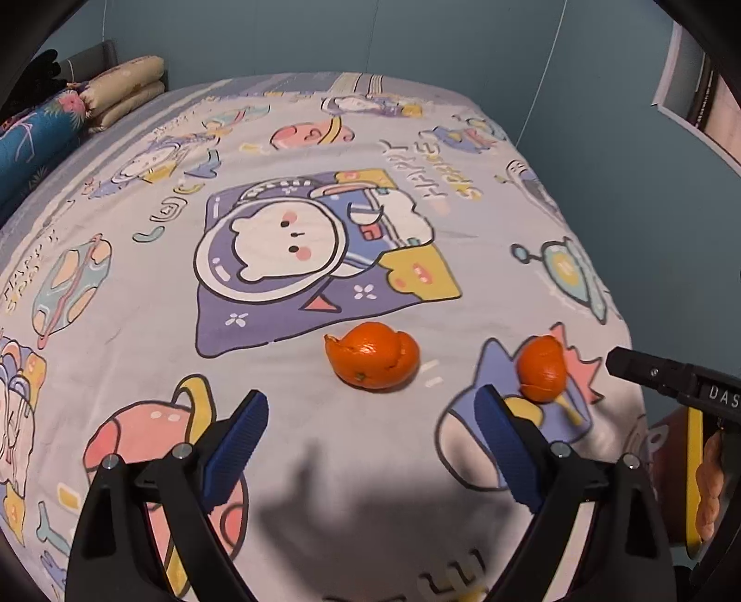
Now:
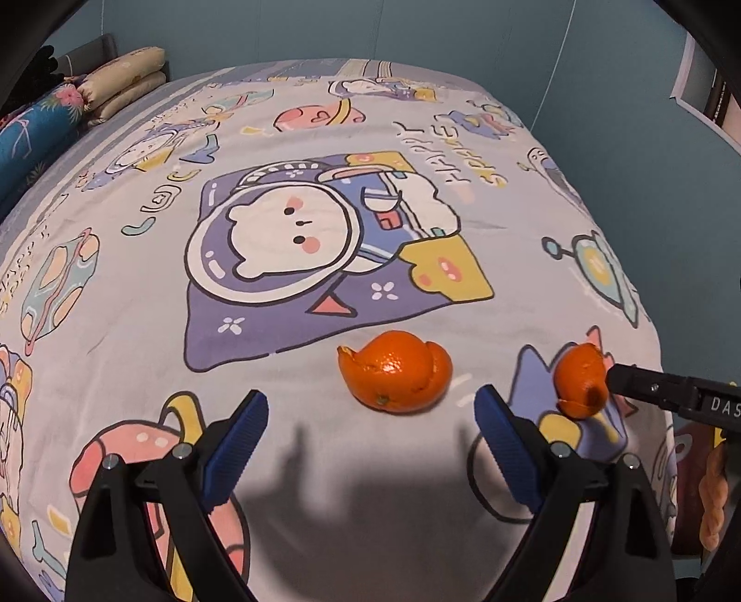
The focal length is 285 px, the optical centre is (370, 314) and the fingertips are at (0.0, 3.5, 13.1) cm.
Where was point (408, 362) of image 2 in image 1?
[380, 345]
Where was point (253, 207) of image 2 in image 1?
[253, 220]
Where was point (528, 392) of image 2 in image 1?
[491, 377]
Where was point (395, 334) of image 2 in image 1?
[371, 324]
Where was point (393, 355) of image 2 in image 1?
[368, 339]
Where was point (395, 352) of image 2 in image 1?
[370, 337]
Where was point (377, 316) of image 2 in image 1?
[358, 312]
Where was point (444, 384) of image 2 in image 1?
[412, 365]
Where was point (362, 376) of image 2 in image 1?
[344, 357]
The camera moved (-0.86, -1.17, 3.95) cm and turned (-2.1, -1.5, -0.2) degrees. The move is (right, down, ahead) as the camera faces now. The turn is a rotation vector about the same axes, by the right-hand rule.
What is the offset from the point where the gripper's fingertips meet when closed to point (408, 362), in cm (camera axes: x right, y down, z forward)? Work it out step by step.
In image 1: (380, 345)
Lens distortion: small
Without the rotation = (380, 345) rotated by (2.1, 1.5, 0.2) degrees = (387, 335)
Shift in y = 335 − 362 = -27 px
Pixels from centre = 335 − 314 = 21 px
Depth = (focal length × move down − pixels from centre × move ahead) / shift = (285 × (-1.17) − 21 × 3.95) / (-27) = (-333.45 − 82.95) / (-27) = -416.4 / (-27) = 15.4 cm
Right of the camera = (x − centre x) × depth / focal length = (408 − 370) × 15.4 / 285 = 2.1 cm
Down from the camera = (y − centre y) × depth / focal length = (362 − 314) × 15.4 / 285 = 2.6 cm
From the fingertips = (right, down, depth) − fingertips = (2.1, 2.6, 15.4) − (0.0, 3.5, 13.1) = (2.1, -0.9, 2.3) cm
Between the fingers? no
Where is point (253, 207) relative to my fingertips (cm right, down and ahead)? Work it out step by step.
In image 1: (253, 220)
Lens distortion: too large to triangulate
Depth by eye ≈ 25.5 cm
Right of the camera ≈ -11.8 cm
Down from the camera ≈ -10.8 cm
From the fingertips = (right, down, depth) − fingertips = (-11.8, -10.8, 25.5) − (0.0, 3.5, 13.1) = (-11.8, -14.3, 12.4) cm
Between the fingers? no
